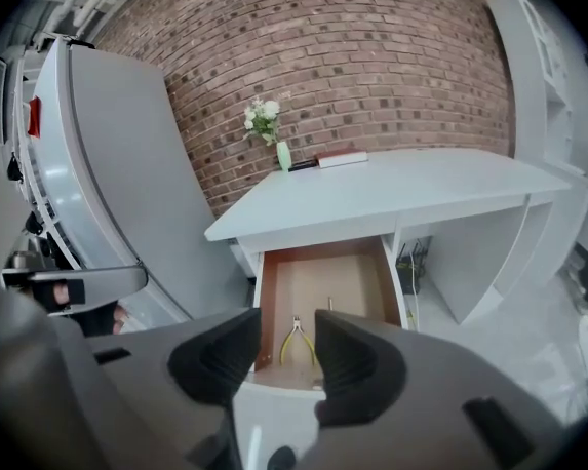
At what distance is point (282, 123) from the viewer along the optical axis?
62.2cm

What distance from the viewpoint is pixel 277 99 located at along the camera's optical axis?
1.847ft

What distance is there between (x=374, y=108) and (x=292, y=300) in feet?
2.843

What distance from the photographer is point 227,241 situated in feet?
3.012

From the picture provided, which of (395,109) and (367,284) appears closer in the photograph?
(367,284)

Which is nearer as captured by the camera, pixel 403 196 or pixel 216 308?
pixel 403 196

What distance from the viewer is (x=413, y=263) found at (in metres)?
0.837

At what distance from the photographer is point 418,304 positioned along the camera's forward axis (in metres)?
0.674

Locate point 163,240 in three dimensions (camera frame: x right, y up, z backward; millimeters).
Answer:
(-485, -21, -479)

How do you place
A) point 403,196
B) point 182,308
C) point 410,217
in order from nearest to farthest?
1. point 403,196
2. point 410,217
3. point 182,308

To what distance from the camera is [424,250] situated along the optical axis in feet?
2.724

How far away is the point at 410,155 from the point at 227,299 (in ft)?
3.590

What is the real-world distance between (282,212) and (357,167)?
0.307 meters

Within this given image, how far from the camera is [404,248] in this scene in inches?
33.30

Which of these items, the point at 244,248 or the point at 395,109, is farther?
the point at 395,109

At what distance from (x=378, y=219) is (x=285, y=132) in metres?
0.619

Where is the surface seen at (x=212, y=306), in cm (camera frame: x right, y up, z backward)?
(-39.3, -34.7, -66.6)

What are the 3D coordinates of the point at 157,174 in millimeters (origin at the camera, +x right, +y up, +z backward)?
(-536, 237, -471)

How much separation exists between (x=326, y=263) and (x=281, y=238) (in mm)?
186

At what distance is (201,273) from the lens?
0.650 m

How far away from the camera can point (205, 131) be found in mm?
636

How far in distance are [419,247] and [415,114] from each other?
75.7cm

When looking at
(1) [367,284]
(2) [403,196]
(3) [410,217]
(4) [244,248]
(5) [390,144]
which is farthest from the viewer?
(5) [390,144]
